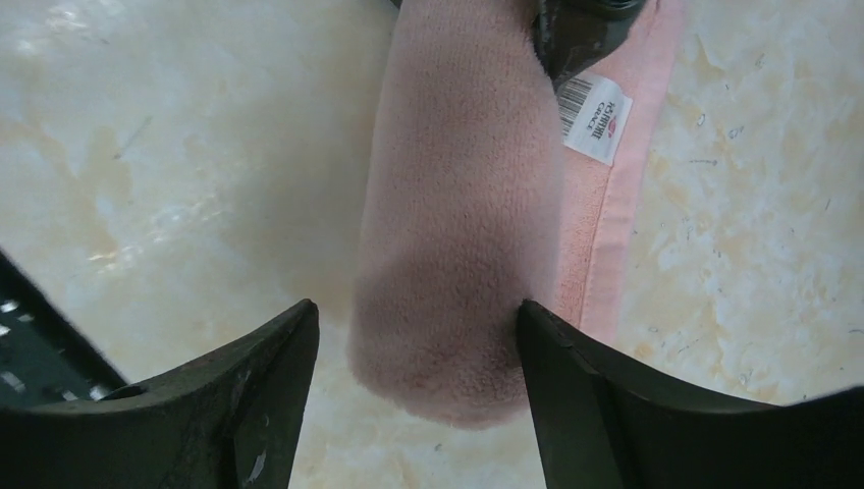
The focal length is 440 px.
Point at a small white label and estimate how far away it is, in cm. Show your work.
Pixel: (595, 104)
Opposite edges: (578, 151), (602, 76)
Size in pixels = √((602 − 578)² + (151 − 76)²) = 79 px
Actual size ≈ 3.2 cm
Distance = focal length × actual size / size in pixels = 440 × 3.2 / 79 = 17.8 cm
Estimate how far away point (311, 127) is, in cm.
17.5
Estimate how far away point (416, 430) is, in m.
0.217
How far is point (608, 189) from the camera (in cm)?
19.8
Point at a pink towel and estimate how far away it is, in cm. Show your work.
Pixel: (499, 214)
Opposite edges: (453, 425), (533, 48)
Size in pixels = √((533 − 453)² + (425 − 48)²) = 385 px
Actual size ≈ 11.6 cm
Distance = focal length × actual size / size in pixels = 440 × 11.6 / 385 = 13.3 cm
